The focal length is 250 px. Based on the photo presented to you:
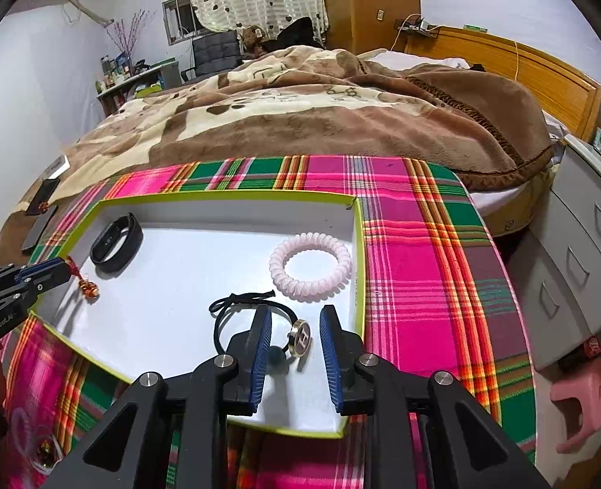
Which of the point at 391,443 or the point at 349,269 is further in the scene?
the point at 349,269

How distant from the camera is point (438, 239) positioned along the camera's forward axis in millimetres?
186

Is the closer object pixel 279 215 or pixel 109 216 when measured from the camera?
pixel 279 215

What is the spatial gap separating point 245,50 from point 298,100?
6.148 feet

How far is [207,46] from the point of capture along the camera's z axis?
64.98 inches

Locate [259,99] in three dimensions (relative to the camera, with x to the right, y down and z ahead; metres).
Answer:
(-0.121, -0.437, 0.653)

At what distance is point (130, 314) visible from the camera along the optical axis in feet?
0.51

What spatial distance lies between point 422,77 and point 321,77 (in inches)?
14.74

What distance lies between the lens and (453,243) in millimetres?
182

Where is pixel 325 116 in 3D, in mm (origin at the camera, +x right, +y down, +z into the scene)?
(61, -298, 526)

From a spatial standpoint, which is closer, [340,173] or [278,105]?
[340,173]

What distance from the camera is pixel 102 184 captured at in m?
0.32

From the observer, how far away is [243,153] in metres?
0.45

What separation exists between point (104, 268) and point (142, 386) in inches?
7.00

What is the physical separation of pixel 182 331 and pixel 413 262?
0.565 feet

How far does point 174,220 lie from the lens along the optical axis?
215 mm

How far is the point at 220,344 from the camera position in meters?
0.14
